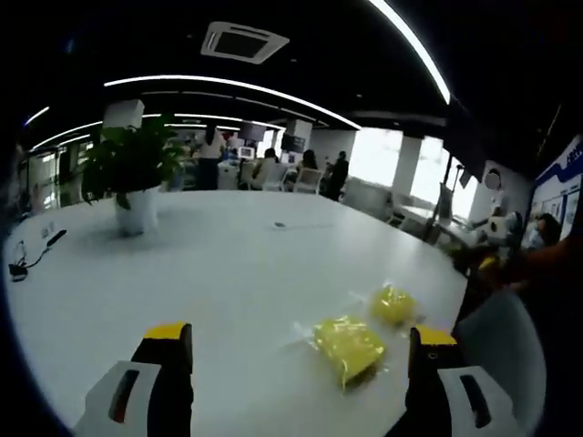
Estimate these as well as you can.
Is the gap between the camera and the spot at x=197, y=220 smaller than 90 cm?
Yes.
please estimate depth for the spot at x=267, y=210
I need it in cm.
Around 79.9 cm.
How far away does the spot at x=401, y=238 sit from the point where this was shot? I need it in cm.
About 81.8 cm.
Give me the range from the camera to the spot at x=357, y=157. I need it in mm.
It's roughly 5337 mm from the lens.
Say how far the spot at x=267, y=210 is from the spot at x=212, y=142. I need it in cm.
Roughly 217.7 cm in a straight line.
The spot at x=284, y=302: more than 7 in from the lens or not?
Yes.
